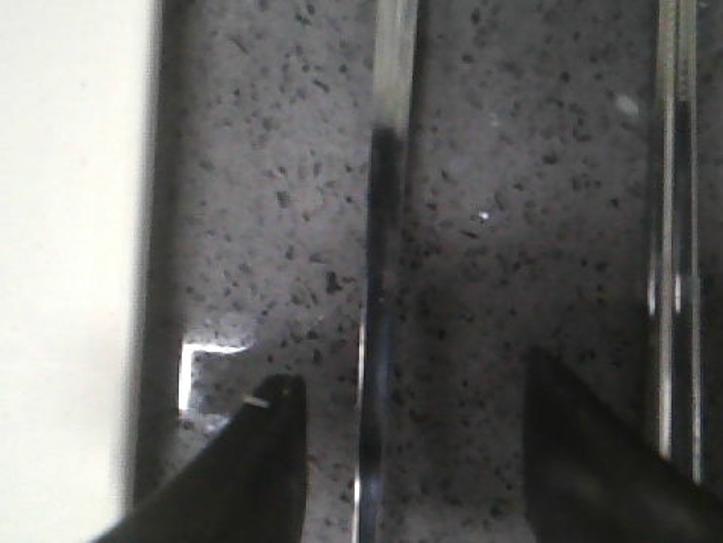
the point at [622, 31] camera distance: 14.9 cm
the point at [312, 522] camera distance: 16.1 cm
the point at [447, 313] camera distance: 15.5 cm
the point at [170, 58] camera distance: 15.5 cm
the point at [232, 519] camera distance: 7.9 cm
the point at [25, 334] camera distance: 15.9 cm
